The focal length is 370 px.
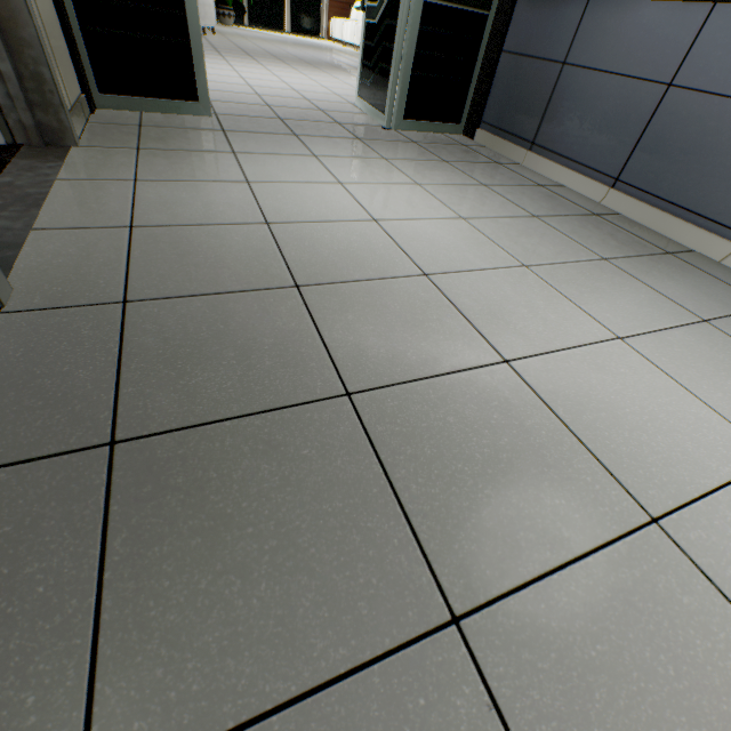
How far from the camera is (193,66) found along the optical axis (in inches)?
99.9

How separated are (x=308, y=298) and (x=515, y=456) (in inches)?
29.9

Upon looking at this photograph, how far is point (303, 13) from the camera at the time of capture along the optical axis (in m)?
12.4

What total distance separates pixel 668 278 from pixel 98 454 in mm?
2242

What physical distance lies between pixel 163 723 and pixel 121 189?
1.86 m

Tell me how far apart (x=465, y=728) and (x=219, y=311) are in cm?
104

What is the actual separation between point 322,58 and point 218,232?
330 inches

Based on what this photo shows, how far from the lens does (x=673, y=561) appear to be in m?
0.71

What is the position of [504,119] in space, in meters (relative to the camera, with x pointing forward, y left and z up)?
(3.09, -1.17, 2.08)

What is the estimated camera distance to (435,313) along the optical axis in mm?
1221

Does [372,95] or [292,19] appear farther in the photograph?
[292,19]

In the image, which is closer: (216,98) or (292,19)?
(216,98)

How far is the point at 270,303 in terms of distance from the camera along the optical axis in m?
1.14

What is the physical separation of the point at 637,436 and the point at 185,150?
2523 millimetres

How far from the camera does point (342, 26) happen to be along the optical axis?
1139 cm

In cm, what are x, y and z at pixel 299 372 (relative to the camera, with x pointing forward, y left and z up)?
(94, 17, -2)

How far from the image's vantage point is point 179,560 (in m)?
0.59

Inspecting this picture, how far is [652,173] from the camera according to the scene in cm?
216

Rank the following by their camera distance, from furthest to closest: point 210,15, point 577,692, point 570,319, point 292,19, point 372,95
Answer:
point 292,19
point 210,15
point 372,95
point 570,319
point 577,692

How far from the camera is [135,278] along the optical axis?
1.14 m

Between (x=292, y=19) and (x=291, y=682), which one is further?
(x=292, y=19)

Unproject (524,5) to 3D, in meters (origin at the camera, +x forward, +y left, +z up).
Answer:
(2.74, -1.19, 2.70)

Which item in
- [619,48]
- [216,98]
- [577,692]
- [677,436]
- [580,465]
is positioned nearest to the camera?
[577,692]
